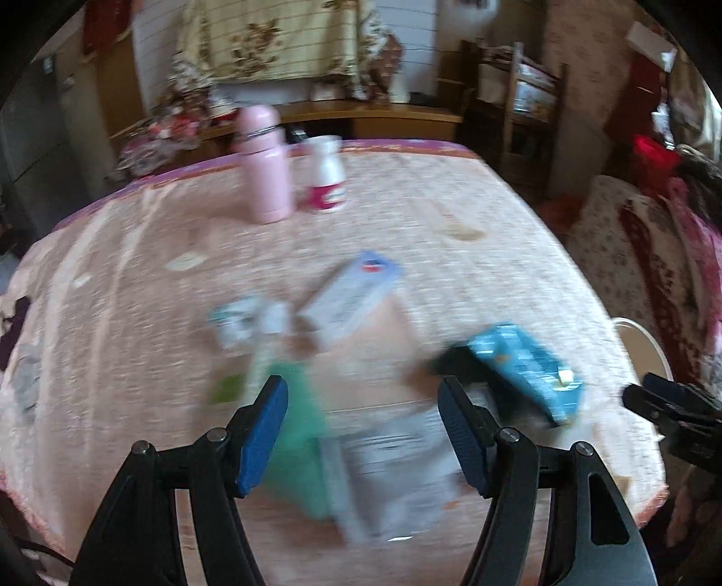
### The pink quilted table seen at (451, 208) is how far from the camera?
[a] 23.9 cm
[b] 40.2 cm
b

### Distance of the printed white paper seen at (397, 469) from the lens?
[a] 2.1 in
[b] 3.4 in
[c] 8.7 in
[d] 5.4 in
d

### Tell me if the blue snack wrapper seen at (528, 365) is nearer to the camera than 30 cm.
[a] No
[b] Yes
b

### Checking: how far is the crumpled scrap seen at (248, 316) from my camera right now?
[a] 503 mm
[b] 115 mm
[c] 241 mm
c

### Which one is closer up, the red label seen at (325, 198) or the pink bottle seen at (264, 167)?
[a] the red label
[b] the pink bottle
b

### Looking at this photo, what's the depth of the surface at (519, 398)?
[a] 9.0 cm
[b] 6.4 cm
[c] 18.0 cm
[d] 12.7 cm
c

